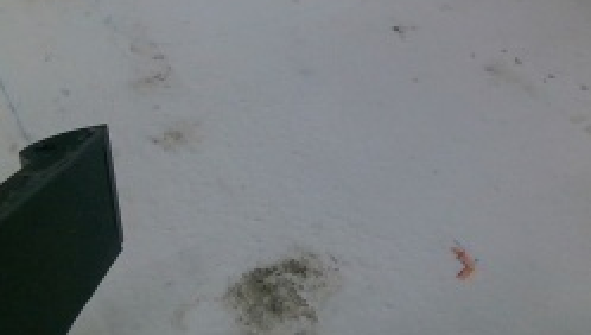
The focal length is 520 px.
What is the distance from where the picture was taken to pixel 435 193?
0.172m

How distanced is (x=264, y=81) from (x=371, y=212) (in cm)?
8.0

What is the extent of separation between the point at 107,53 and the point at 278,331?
152 mm

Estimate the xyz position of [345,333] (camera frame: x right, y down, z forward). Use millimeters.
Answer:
(13, 43, 135)

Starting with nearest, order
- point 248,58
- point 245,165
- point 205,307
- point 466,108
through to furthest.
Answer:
point 205,307, point 245,165, point 466,108, point 248,58

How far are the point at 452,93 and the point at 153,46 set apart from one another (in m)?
0.134

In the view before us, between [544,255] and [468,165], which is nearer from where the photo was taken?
[544,255]

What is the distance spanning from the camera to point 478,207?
0.168 metres

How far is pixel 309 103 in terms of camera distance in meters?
0.206

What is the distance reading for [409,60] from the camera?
23.2 cm

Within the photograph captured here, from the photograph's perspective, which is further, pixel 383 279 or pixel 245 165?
pixel 245 165

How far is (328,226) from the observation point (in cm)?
16.0

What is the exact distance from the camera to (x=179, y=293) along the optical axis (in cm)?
14.2

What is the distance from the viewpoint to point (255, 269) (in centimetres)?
14.8

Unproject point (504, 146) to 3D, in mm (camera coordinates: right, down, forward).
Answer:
(78, -8, 190)

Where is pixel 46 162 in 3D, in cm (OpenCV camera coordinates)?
(-3.6, -0.1, 7.5)

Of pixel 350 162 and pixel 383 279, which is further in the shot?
pixel 350 162

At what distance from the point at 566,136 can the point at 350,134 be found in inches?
3.34

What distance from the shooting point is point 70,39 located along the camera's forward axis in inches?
9.26

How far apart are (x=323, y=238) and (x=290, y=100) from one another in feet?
0.229

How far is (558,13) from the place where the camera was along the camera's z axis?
0.890 ft

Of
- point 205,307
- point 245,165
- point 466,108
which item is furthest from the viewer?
point 466,108

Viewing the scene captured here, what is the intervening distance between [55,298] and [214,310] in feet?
0.230
